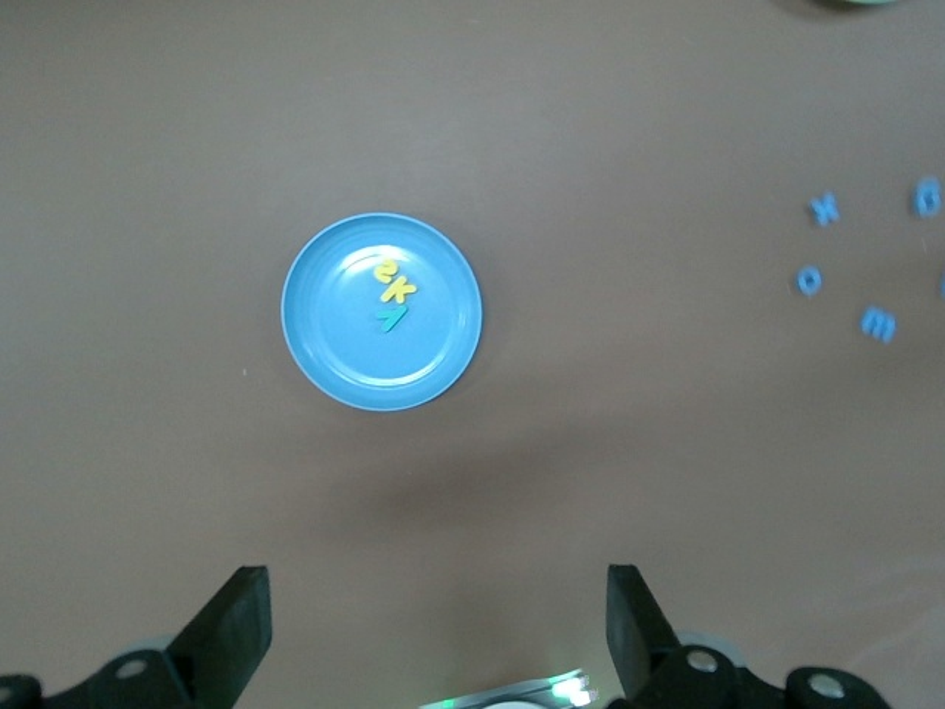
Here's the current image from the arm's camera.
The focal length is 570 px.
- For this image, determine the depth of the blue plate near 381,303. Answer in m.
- Estimated at 0.585 meters.
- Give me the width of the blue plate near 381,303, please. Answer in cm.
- Approximately 19.7 centimeters.
